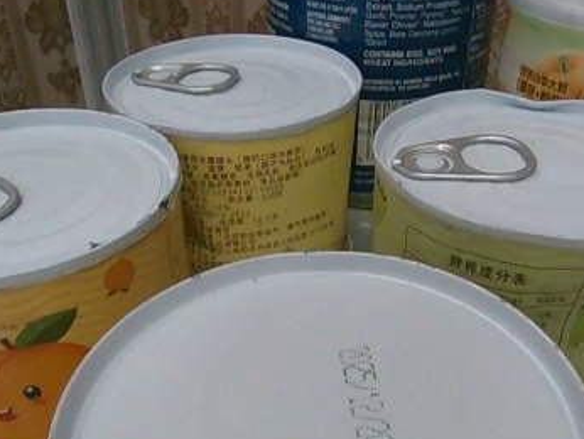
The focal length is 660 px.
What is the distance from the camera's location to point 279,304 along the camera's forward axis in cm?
10.4

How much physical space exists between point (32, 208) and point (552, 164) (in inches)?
4.59

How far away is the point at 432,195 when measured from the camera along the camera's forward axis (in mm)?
140

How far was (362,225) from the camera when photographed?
9.33 inches

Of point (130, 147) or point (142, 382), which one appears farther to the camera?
point (130, 147)

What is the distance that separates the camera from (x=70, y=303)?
12.7 cm

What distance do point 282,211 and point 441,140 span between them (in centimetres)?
4.8

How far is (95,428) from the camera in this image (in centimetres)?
8.5

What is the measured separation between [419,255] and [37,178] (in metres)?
0.088

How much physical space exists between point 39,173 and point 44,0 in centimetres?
59.0

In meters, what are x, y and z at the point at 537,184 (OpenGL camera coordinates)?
(0.054, 0.008, -0.144)

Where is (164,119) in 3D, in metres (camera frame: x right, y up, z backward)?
(-0.034, 0.026, -0.178)

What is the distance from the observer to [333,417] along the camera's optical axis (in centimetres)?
8.5

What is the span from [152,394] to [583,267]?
88 mm

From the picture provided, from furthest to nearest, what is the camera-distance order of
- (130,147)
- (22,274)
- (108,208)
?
(130,147), (108,208), (22,274)

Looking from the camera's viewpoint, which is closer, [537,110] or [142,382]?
[142,382]

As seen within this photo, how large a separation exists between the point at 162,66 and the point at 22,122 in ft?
0.161

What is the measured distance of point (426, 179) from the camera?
0.146 metres

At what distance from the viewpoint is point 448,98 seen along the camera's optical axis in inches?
7.18

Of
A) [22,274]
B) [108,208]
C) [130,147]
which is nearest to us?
[22,274]

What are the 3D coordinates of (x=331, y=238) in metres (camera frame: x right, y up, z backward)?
(0.012, -0.006, -0.199)

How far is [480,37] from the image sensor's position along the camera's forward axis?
0.755 feet
